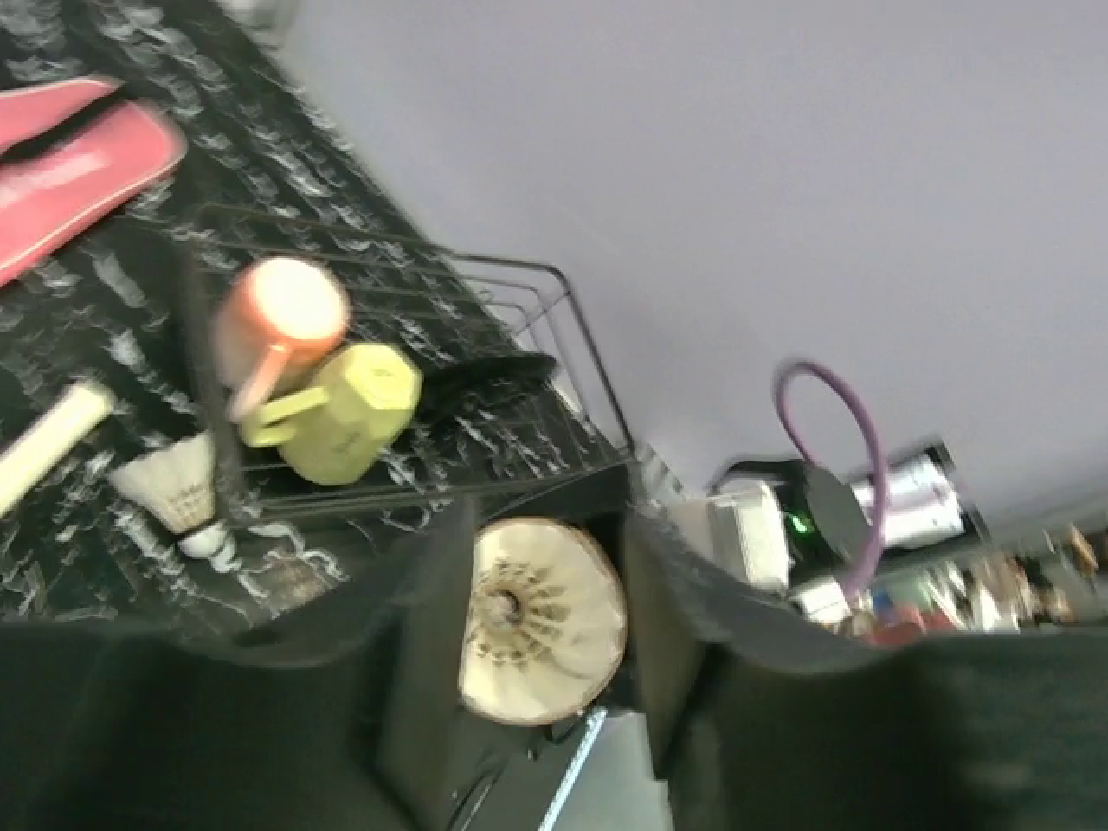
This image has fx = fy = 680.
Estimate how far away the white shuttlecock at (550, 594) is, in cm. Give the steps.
True size ≈ 6.5 cm
Endpoints: (535, 723), (559, 522)
Size in the image = √((559 − 535)² + (723 − 522)²) = 202 px
Distance = focal length × true size ÷ size in the image = 680 × 6.5 ÷ 202 = 21.9 cm
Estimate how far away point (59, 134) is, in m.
0.549
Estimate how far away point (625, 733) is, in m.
0.677
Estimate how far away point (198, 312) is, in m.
0.581
